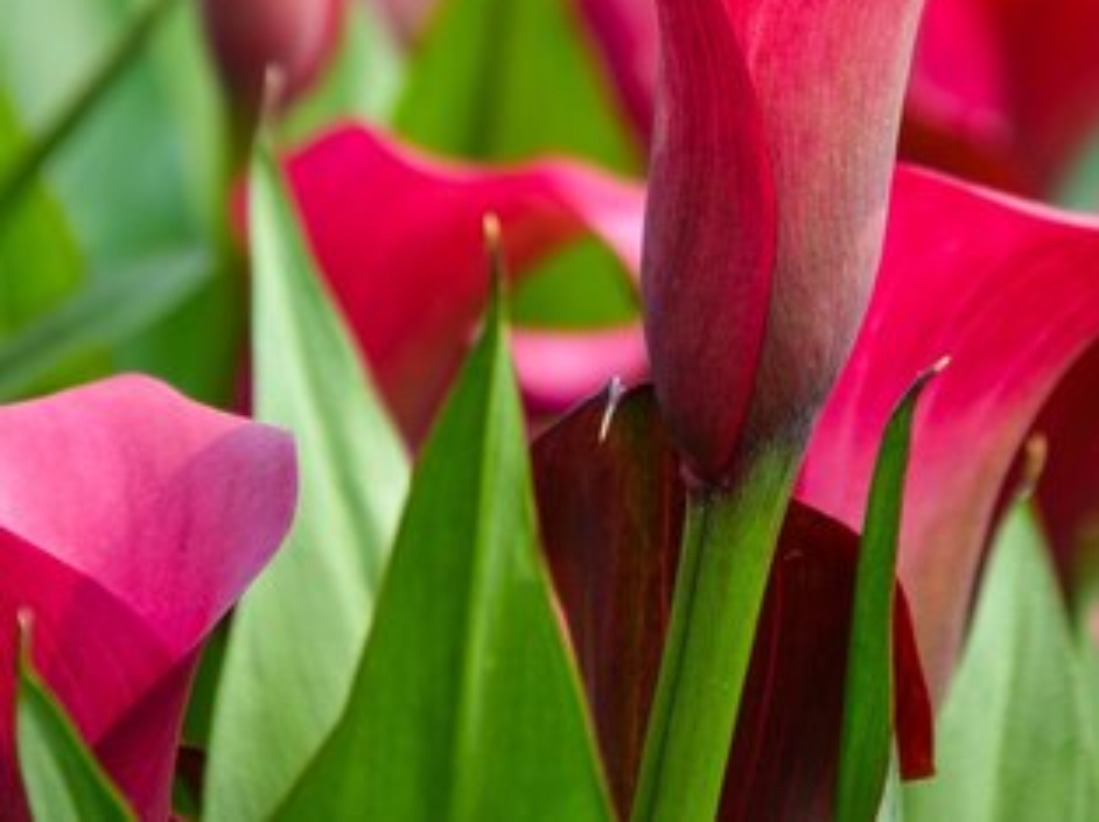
Question: Distance, the dark green leaf blade at (876, 627) to the green leaf at (467, 645)?
a: 8.0 cm
b: 5.2 cm
c: 12.4 cm
Answer: b: 5.2 cm

Question: please estimate depth for the dark green leaf blade at (876, 627)
a: 57.2 cm
b: 107.7 cm
c: 30.3 cm
Answer: a: 57.2 cm

